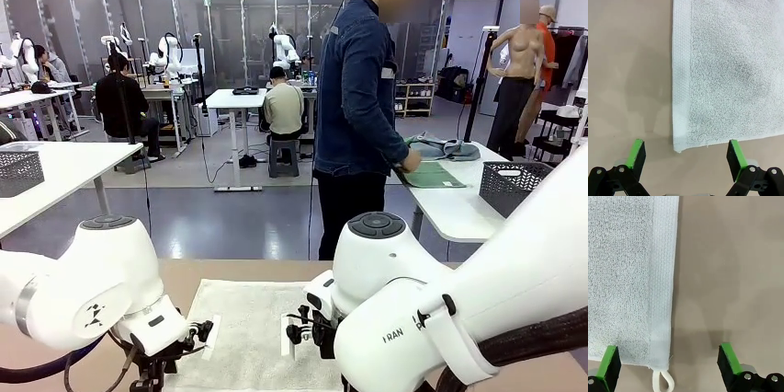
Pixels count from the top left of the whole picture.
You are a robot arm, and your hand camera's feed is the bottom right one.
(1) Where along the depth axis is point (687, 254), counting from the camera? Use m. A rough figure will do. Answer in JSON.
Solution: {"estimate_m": 0.13}
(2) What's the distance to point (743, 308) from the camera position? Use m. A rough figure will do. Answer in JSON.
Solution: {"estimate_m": 0.14}
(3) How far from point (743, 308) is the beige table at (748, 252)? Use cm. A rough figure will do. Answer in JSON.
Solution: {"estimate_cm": 5}
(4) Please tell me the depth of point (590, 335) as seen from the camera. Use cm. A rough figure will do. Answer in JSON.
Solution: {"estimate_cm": 14}
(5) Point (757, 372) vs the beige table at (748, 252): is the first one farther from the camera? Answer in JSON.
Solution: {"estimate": true}
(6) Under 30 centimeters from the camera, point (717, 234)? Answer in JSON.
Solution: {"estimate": true}
